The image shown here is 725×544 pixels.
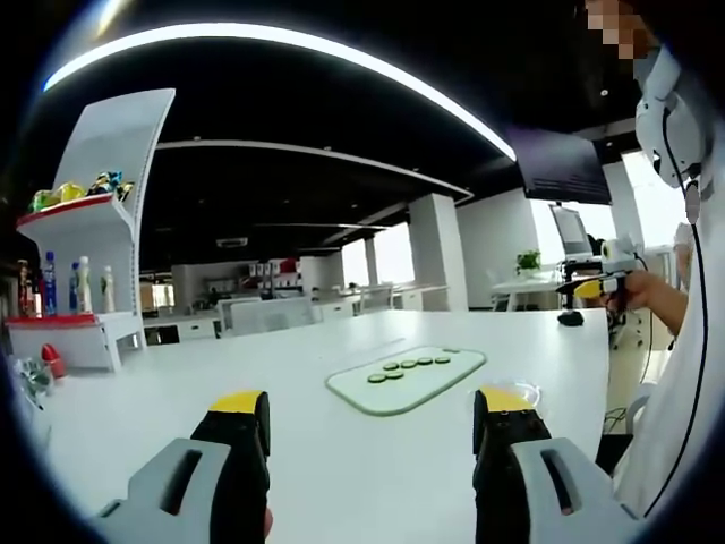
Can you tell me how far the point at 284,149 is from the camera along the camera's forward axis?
2565 mm

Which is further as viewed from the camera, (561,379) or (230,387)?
(230,387)

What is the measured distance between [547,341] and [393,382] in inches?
14.49

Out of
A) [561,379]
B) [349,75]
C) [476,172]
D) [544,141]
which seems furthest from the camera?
[476,172]

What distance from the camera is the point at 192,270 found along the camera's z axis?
459.8 cm

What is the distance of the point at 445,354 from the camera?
19.55 inches

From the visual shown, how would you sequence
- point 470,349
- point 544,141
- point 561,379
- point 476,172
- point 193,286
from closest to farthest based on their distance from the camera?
1. point 561,379
2. point 470,349
3. point 544,141
4. point 476,172
5. point 193,286

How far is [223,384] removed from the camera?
15.59 inches

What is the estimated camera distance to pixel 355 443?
223 millimetres

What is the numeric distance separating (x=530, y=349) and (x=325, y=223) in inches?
223.49

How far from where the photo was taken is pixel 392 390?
13.80 inches

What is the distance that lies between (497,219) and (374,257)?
3201 millimetres

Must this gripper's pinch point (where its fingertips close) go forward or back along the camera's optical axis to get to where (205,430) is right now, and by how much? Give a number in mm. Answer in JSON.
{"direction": "back", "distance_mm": 66}

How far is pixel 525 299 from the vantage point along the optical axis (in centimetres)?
218.3

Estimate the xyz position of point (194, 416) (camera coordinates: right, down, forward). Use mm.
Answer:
(-275, 219, 249)

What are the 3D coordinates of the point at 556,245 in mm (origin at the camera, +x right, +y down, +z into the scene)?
(3626, -603, 3589)

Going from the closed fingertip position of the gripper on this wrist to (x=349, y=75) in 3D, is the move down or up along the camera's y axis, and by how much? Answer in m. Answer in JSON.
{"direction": "up", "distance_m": 2.041}

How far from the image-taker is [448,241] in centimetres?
460.0

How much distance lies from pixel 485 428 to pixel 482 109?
10.451 ft

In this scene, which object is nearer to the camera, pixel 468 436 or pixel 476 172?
pixel 468 436

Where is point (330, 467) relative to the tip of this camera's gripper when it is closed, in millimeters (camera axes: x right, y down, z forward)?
(-37, 141, 57)

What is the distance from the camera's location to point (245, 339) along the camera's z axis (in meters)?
0.89

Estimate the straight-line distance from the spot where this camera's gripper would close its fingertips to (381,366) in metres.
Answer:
0.38

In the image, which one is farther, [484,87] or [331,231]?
[331,231]

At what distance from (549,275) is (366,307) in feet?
7.55

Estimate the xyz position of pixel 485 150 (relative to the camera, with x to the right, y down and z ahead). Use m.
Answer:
(1.873, -2.051, 3.178)

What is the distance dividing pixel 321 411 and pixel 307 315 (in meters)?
0.98
